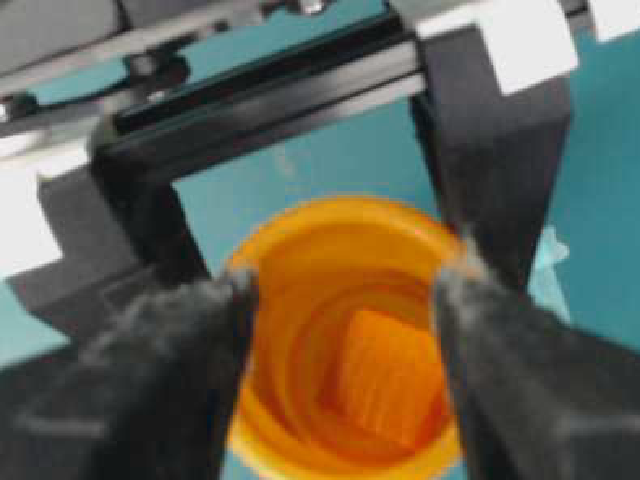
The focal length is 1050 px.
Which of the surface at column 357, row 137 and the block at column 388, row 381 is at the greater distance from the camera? The surface at column 357, row 137.
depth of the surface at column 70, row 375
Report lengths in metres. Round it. Approximately 0.10 m.
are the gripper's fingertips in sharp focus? no, the fingertips look quite blurry.
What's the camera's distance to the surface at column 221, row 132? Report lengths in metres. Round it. Approximately 0.23 m.
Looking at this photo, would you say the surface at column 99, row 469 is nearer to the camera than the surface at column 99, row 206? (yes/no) Yes.
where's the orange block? inside the orange cup
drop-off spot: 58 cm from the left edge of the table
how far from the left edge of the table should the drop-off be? 58 cm
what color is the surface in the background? it's a teal blue surface.
